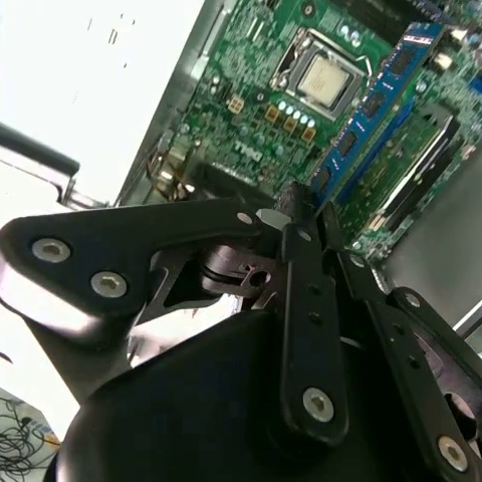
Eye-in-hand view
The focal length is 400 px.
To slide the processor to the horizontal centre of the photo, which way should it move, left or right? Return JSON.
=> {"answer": "left"}
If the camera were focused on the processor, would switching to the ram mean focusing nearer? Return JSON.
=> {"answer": "yes"}
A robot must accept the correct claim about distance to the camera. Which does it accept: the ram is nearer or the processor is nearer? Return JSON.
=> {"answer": "the ram is nearer"}
